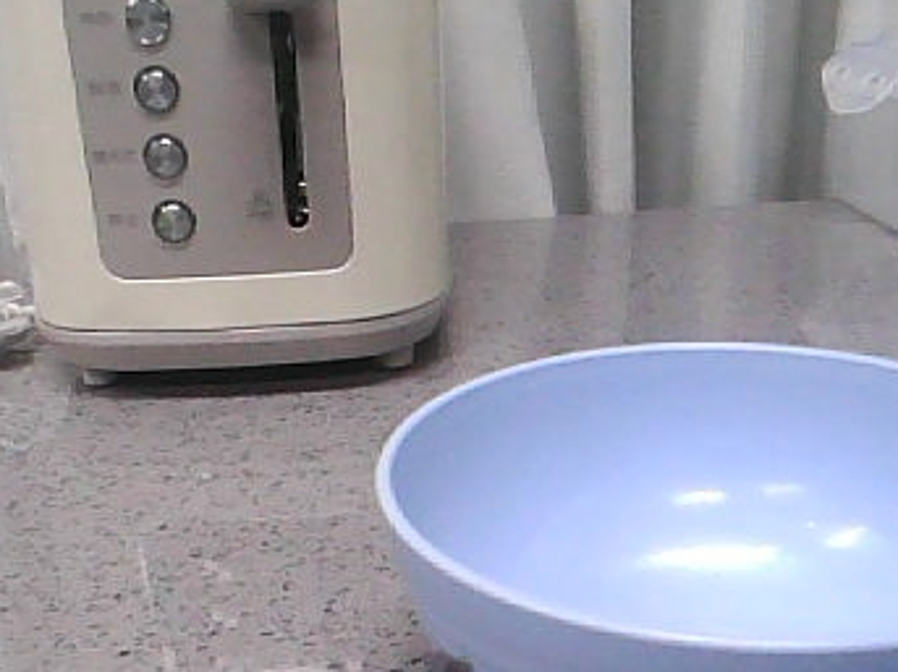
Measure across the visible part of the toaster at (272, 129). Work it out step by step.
Physical size ≈ 14.2 cm
Edges: (6, 139), (440, 124)
Size in pixels = √((440 − 6)² + (139 − 124)²) = 434 px
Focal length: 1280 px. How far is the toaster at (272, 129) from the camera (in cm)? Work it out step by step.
Depth = focal length × physical size / size in pixels = 1280 × 14.2 / 434 = 41.9 cm
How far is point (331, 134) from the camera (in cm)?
40.9
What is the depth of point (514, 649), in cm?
20.2
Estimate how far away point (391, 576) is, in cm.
32.4
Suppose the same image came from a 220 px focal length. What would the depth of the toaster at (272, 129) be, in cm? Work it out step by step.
Depth = focal length × physical size / size in pixels = 220 × 14.2 / 434 = 7.2 cm
